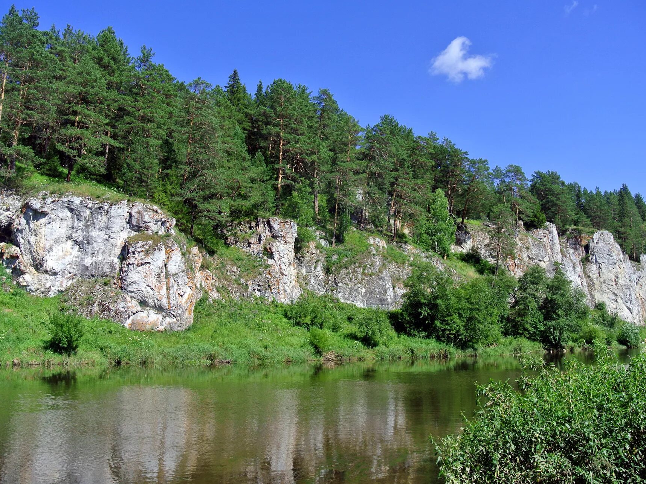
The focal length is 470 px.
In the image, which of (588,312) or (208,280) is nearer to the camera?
(208,280)

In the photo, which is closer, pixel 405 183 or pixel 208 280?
pixel 208 280

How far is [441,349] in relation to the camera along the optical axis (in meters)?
43.5

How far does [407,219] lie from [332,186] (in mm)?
10676

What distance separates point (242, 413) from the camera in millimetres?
20534

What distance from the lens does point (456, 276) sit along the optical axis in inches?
2214

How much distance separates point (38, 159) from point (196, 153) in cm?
1224

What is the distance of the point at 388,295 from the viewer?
160ft

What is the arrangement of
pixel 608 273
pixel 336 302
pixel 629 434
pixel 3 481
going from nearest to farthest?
pixel 629 434 < pixel 3 481 < pixel 336 302 < pixel 608 273

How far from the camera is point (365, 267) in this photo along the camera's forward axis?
4908 cm

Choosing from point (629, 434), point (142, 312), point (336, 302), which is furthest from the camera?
point (336, 302)

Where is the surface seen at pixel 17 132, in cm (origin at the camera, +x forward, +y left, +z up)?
(3870, 2449, 879)

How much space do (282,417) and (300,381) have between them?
8747 mm

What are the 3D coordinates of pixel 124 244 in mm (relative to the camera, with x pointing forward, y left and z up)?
(36808, 15259, -153)

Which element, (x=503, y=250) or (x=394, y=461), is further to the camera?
(x=503, y=250)

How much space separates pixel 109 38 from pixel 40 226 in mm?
24199

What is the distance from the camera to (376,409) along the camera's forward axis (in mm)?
22015

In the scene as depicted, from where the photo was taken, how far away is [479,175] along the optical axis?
215ft

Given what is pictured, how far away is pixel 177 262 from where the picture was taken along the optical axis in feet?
123

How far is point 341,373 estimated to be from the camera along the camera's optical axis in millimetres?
32291

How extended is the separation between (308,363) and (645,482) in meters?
29.7

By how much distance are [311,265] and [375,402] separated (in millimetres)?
25798

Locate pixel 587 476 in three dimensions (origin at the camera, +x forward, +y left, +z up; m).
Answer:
(8.63, -4.91, -4.35)
